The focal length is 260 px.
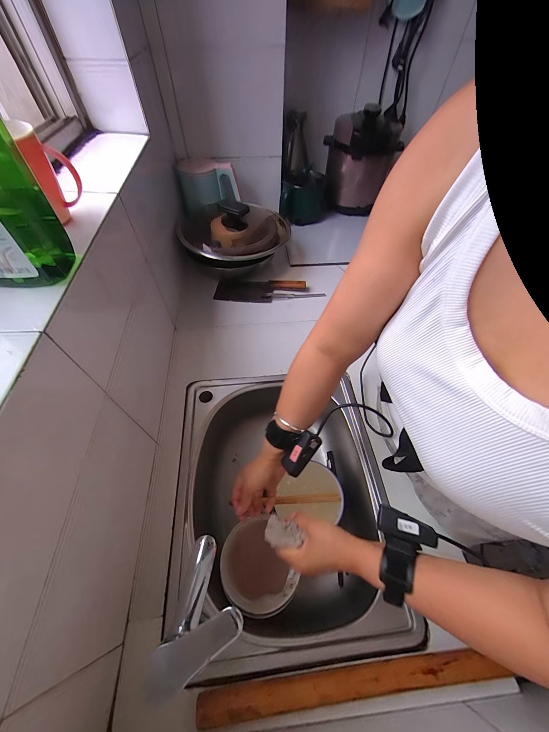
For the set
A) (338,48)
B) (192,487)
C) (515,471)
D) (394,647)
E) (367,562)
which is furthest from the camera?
(338,48)

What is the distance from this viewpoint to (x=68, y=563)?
0.411m

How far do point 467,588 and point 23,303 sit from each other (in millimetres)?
598

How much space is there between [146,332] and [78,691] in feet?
2.523

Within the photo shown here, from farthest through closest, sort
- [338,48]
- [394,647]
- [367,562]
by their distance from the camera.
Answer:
[338,48], [394,647], [367,562]

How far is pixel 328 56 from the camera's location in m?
0.809

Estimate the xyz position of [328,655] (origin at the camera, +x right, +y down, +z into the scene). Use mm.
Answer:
(78, 415, 377)

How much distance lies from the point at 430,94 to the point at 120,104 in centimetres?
99.1

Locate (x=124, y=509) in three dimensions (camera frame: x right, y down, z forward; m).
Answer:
(-0.276, 0.264, 0.484)

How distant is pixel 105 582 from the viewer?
0.418 meters

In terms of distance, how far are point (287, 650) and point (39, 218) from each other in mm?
662

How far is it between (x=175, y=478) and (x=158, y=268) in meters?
0.560

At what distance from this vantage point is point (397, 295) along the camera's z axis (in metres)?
0.277

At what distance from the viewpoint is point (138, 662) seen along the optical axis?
357mm

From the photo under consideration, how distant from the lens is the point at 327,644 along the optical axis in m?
0.384

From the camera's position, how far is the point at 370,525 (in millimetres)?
590

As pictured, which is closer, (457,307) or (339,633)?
(457,307)

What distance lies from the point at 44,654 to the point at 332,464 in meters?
0.562

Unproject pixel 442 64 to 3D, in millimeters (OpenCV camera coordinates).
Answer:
(541, -970, 845)

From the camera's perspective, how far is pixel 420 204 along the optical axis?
0.693 feet

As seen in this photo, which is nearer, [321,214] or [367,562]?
[367,562]

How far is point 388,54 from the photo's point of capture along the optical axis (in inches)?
33.95
